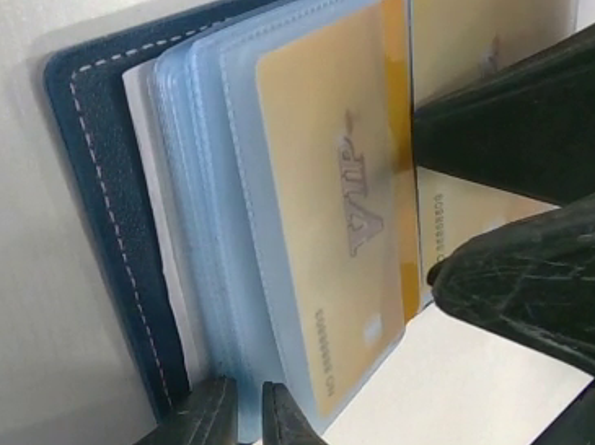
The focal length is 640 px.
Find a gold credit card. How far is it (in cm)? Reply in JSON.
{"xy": [331, 92], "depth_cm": 13.2}
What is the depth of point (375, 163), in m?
0.15
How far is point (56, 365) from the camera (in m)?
0.12
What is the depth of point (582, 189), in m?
0.16
